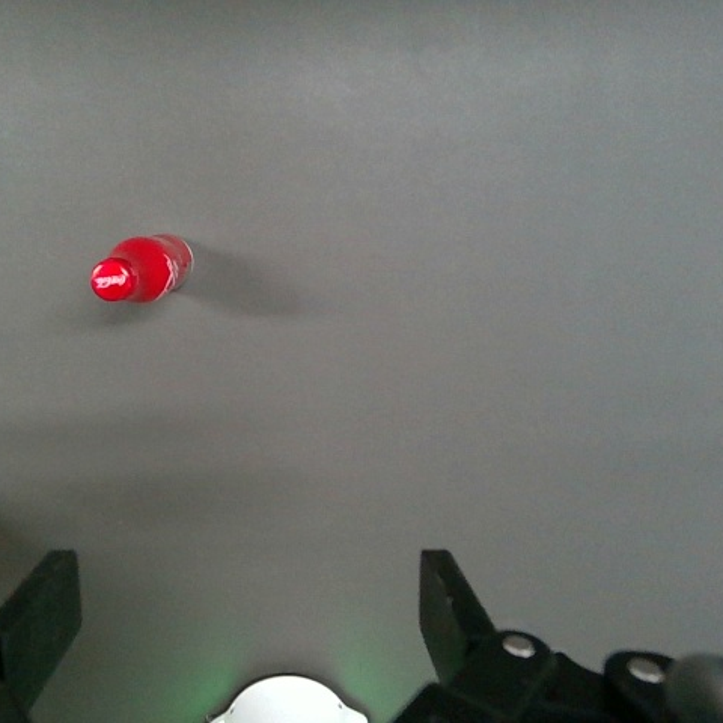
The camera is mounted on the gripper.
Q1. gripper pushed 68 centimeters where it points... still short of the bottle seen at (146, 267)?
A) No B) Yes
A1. A

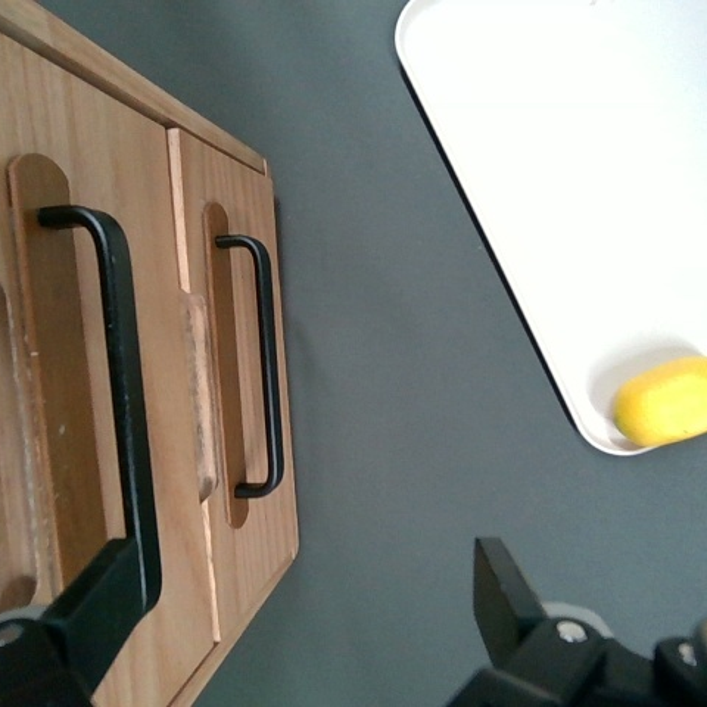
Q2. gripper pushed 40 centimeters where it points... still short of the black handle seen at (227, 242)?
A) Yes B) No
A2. B

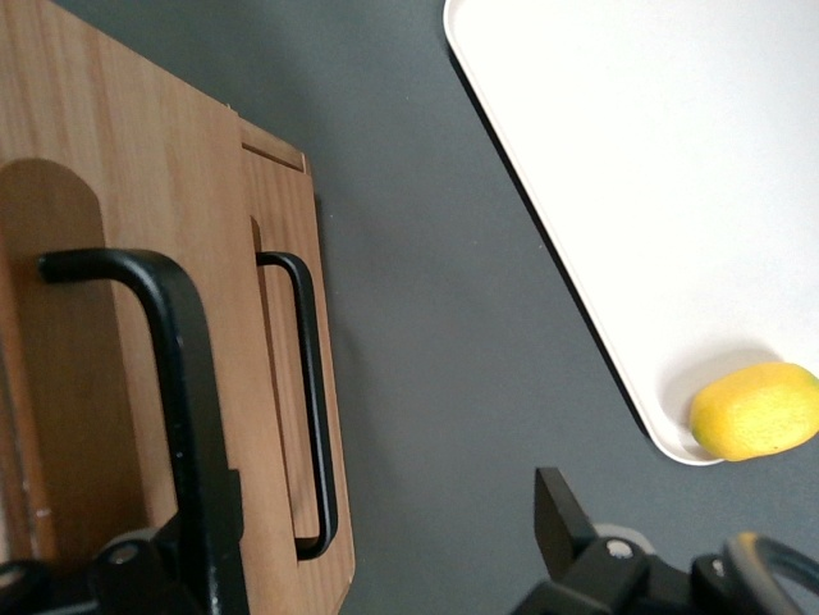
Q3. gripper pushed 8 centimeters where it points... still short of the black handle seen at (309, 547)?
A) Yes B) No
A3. A

